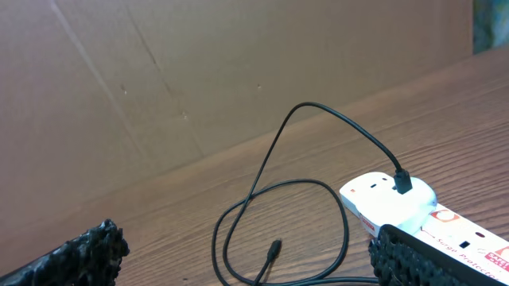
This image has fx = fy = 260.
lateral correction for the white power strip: right
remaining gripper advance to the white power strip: 11.4 cm
